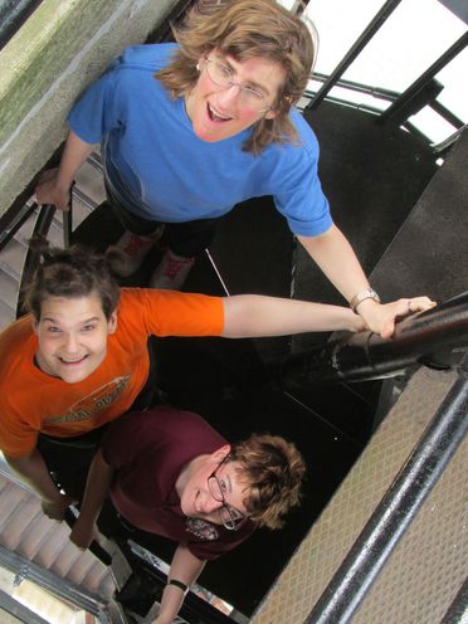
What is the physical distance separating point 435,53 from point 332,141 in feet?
18.3

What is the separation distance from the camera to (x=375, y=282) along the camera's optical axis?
3747mm

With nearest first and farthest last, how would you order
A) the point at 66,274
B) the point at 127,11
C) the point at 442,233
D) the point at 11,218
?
the point at 66,274 → the point at 127,11 → the point at 11,218 → the point at 442,233

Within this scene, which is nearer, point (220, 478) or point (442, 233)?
point (220, 478)

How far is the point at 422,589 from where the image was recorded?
65.7 inches

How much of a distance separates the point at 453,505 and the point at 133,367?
1120 mm

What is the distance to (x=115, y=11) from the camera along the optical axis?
2.20 m

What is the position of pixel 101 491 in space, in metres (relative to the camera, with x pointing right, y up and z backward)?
(-0.49, -0.66, -2.63)

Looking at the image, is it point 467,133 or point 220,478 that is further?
point 467,133

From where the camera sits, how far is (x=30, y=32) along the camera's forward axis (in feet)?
5.39

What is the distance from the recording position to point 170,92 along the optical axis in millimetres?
2023

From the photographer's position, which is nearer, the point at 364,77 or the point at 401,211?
the point at 401,211

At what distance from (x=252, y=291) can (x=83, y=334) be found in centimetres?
203

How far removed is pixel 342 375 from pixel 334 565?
91 centimetres

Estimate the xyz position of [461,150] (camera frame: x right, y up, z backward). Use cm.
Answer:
(124, 88, -407)

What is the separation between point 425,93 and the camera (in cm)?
462

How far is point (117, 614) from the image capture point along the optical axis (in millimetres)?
4195

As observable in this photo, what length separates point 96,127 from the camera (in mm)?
2153

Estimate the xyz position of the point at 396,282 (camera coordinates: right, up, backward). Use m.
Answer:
(0.84, 0.15, -3.76)

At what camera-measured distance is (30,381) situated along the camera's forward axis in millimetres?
2124

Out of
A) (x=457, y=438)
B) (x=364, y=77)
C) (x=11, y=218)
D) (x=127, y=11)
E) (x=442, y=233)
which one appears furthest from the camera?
(x=364, y=77)

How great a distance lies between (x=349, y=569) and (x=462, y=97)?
892 centimetres

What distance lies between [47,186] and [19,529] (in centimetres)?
608
